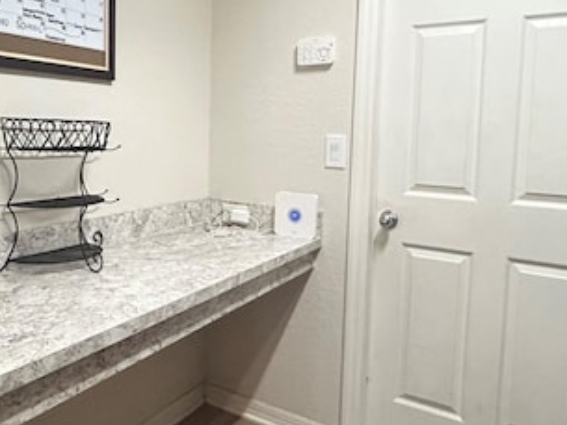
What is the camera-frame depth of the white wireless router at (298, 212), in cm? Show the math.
Edge pixels: (295, 191), (295, 238)
Actual size across the view: about 18.5 cm
Size in the image = 238 - 191 = 47 px
Focal length: about 500 px
Distance = focal length * actual size / size in the image = 500 * 18.5 / 47 = 196.8 cm
